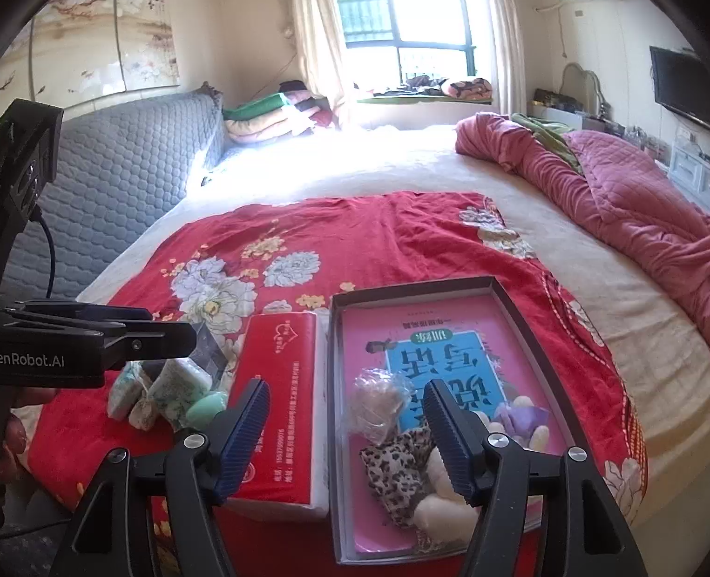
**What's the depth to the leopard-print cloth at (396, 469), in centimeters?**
18.6

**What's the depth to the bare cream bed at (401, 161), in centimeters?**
96.6

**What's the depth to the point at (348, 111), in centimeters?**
220.5

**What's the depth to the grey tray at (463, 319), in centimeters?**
33.8

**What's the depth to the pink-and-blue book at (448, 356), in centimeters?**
29.8

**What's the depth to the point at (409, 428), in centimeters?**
23.8

